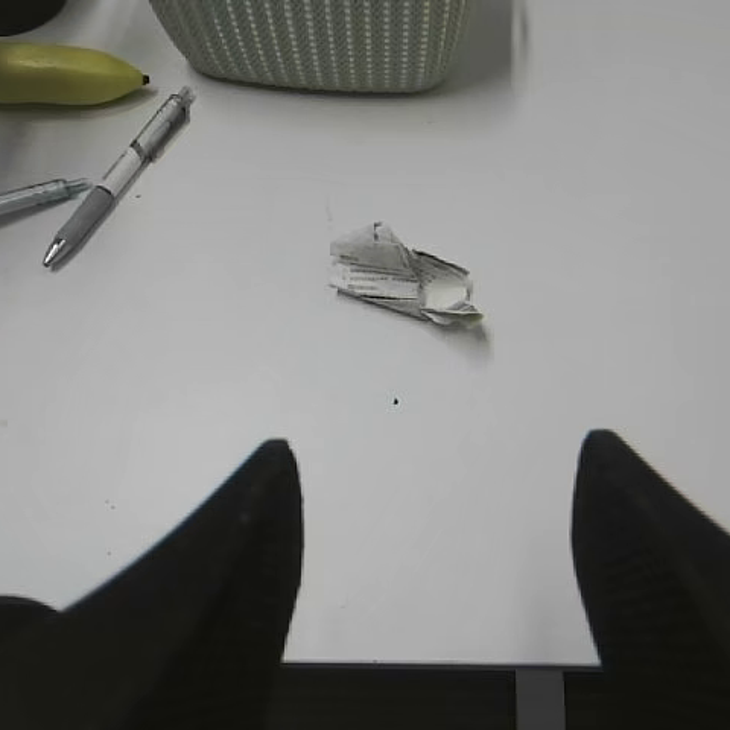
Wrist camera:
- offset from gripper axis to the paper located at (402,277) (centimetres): 1.5 left and 5.8 down
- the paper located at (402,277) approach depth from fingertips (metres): 0.263
